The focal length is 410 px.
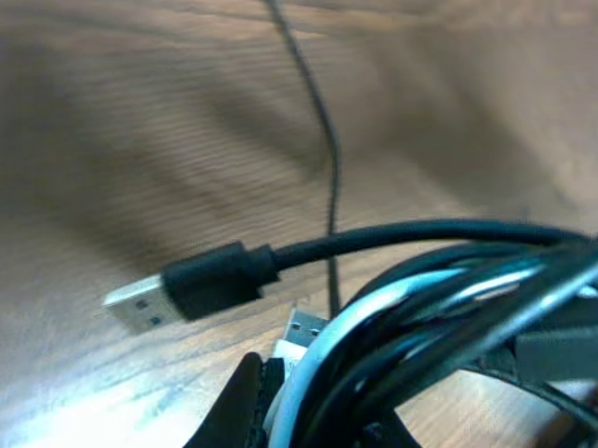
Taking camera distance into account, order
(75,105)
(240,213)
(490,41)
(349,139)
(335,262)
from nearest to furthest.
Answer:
(75,105) < (240,213) < (335,262) < (349,139) < (490,41)

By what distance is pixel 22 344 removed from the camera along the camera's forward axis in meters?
0.18

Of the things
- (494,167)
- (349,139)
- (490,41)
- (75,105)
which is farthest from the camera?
(490,41)

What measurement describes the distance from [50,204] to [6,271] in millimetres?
36

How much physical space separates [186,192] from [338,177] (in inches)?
4.25

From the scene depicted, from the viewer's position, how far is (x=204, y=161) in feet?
0.79

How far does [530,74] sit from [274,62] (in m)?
0.32

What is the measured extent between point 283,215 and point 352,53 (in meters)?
0.14

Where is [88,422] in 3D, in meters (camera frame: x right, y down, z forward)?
(-0.100, 0.094, 0.193)

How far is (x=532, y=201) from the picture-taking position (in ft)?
1.32

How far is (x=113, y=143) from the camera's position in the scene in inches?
8.58

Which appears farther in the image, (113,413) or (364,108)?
(364,108)

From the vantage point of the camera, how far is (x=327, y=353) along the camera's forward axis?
8.1 cm

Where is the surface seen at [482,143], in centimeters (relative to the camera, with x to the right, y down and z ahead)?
(16.9, -7.4, 37.7)

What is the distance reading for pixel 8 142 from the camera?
0.19 meters

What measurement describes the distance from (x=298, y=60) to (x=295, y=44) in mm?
11

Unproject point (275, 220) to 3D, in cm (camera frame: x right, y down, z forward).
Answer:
(-1.5, -0.2, 25.9)

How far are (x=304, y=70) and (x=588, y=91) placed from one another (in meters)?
0.42

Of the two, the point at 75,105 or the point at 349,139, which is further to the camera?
the point at 349,139

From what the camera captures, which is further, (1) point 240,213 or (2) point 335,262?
(2) point 335,262

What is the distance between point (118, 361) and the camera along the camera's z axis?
203mm

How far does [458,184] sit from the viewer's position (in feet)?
1.15

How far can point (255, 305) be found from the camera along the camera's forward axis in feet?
0.80
